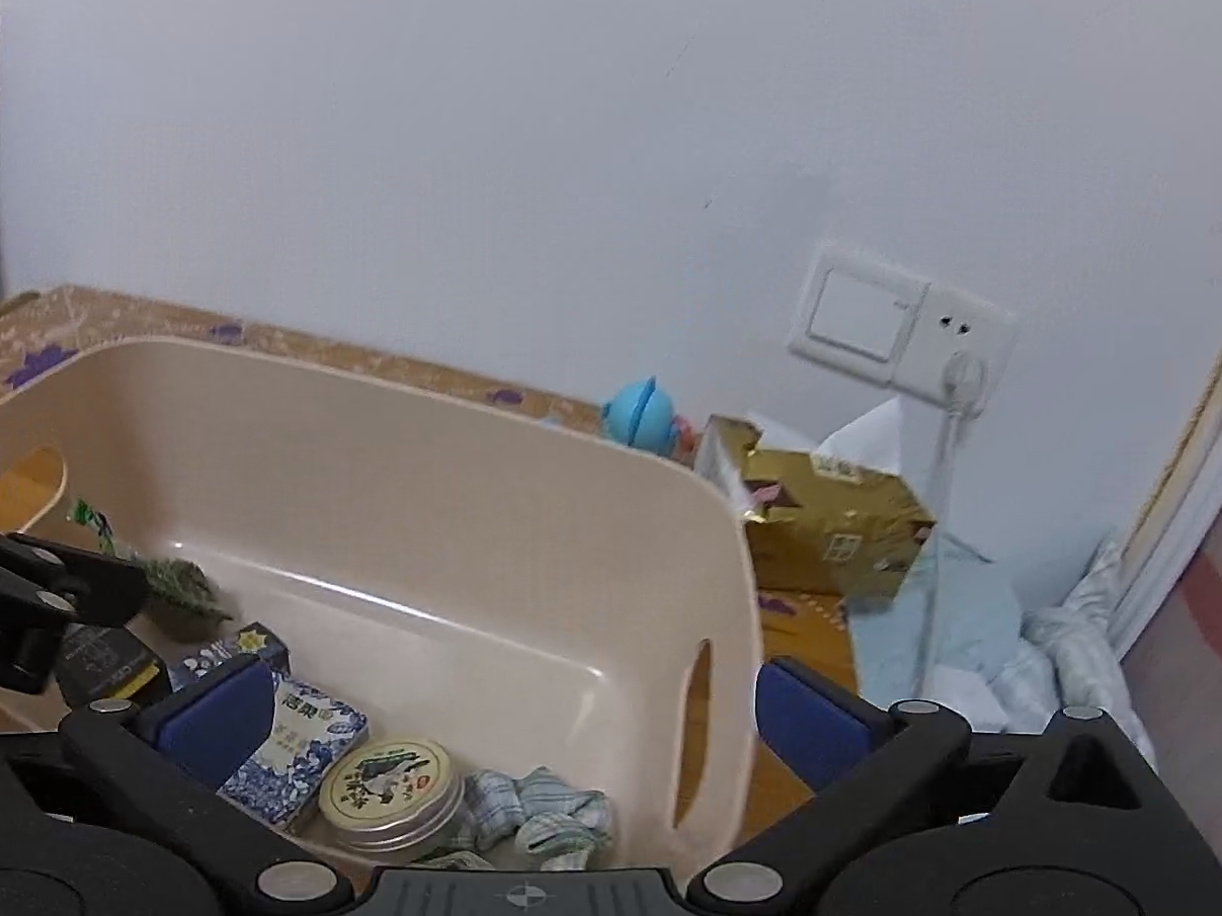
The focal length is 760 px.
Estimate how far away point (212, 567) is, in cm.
36.9
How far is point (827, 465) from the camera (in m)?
0.44
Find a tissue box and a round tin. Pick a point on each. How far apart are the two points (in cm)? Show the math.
Tissue box: at (826, 522), depth ≈ 41.1 cm
Round tin: at (388, 796), depth ≈ 25.2 cm
Gap across the image ≈ 23.9 cm
Depth gap = 41.1 - 25.2 = 15.9 cm
Total distance = sqrt(gap across the image^2 + depth gap^2) = sqrt(23.9^2 + 15.9^2) = 28.7 cm
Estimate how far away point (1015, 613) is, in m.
0.51
